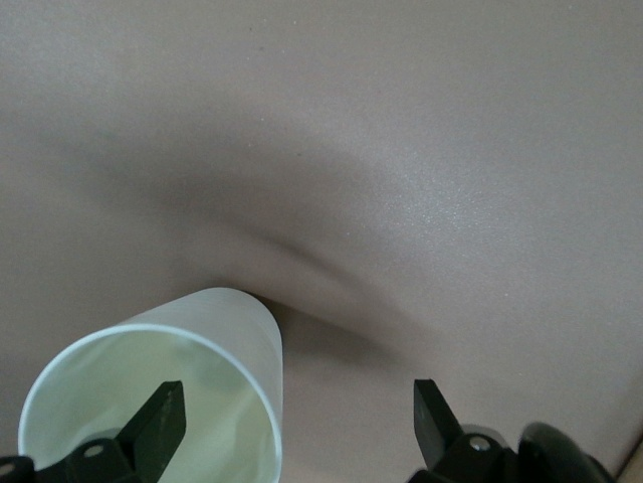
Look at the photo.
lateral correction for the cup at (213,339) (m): 0.02 to the left
